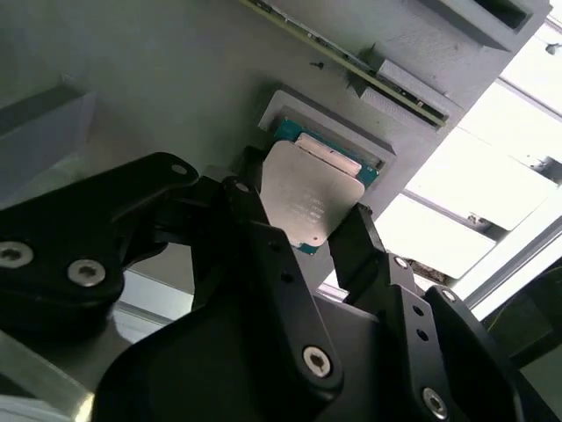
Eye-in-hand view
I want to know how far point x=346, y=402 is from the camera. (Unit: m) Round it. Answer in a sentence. Measured from the camera, point x=346, y=402 is 0.06 m away.
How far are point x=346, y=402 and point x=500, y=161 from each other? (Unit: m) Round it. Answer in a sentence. Going straight from point x=346, y=402 to point x=500, y=161 covers 0.15 m.
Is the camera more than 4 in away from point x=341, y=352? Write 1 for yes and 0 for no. 0
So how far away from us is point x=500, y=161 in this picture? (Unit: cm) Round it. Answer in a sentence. Point x=500, y=161 appears at a camera distance of 16 cm.
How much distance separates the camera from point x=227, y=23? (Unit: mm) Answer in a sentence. The camera sees point x=227, y=23 at a depth of 131 mm.
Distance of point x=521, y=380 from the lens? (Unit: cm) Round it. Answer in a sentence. In camera coordinates, point x=521, y=380 has a depth of 9 cm.
